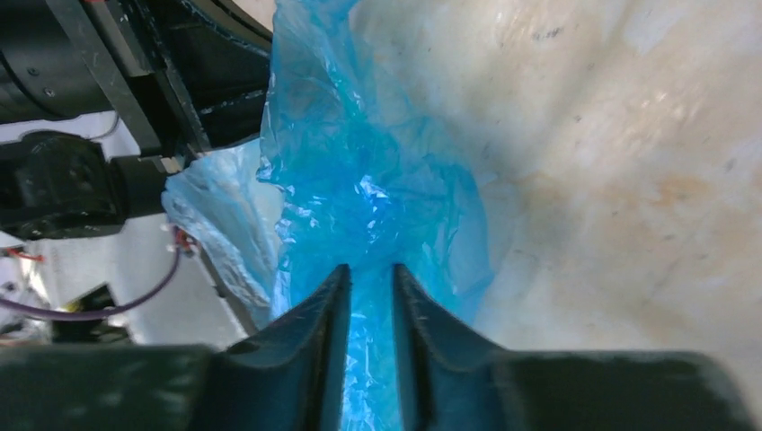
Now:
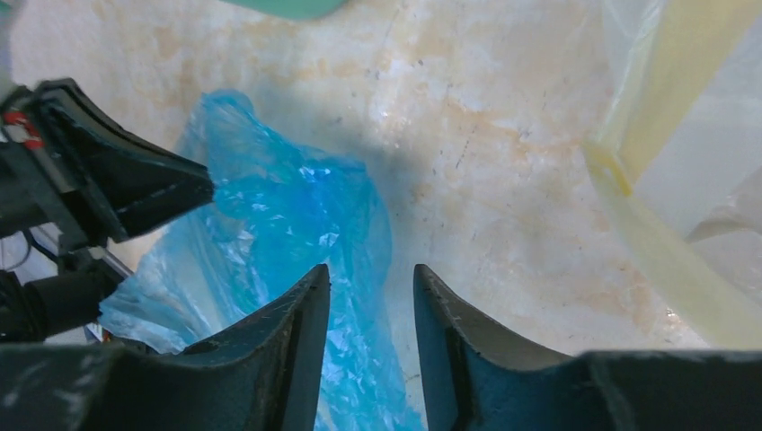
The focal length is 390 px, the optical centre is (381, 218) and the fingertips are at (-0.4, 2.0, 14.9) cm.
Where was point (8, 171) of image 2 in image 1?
[61, 32]
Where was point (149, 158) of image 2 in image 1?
[250, 42]
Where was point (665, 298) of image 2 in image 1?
out of view
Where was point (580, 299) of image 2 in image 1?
out of view
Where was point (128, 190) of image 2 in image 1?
[216, 84]
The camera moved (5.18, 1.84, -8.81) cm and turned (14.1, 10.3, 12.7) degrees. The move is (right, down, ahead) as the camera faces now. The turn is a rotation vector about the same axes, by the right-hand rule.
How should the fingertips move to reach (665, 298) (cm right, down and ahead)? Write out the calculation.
In image 1: out of view, so can't triangulate
Depth by eye ~ 16.5 cm
Right of the camera ~ 12.2 cm
Down from the camera ~ 3.5 cm
From the fingertips = (right, down, depth) - fingertips = (12.2, 3.5, 16.5) - (-0.4, 2.0, 14.9) = (12.6, 1.5, 1.6) cm
Between the fingers? no
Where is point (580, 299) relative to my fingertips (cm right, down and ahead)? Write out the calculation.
In image 1: out of view, so can't triangulate
Depth by eye ~ 19.1 cm
Right of the camera = (x - centre x) * depth / focal length = (580 - 381) * 19.1 / 390 = 9.7 cm
Down from the camera = (y - centre y) * depth / focal length = (299 - 218) * 19.1 / 390 = 4.0 cm
From the fingertips = (right, down, depth) - fingertips = (9.7, 4.0, 19.1) - (-0.4, 2.0, 14.9) = (10.1, 2.0, 4.2) cm
Between the fingers? no
